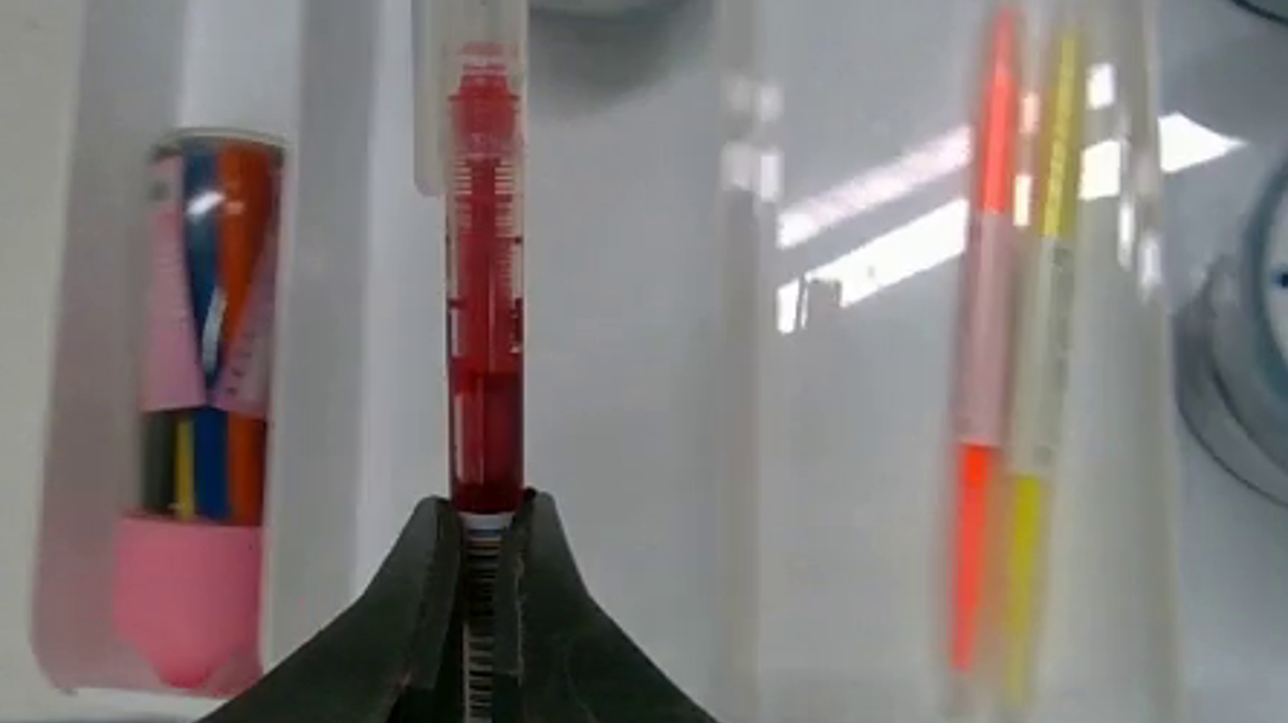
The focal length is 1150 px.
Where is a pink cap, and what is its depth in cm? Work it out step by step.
Pixel: (186, 579)
Edges: (185, 688), (189, 521)
Size in the image = sqrt((189 - 185)^2 + (688 - 521)^2) = 167 px
Real size ≈ 3.9 cm
Distance = focal length * real size / size in the image = 1150 * 3.9 / 167 = 26.9 cm
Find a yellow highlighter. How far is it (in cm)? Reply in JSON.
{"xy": [1040, 351], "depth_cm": 23.1}
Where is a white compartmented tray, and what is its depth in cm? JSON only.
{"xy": [745, 467], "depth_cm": 25.2}
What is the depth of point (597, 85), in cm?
27.8
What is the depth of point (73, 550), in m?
0.28
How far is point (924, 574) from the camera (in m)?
0.23
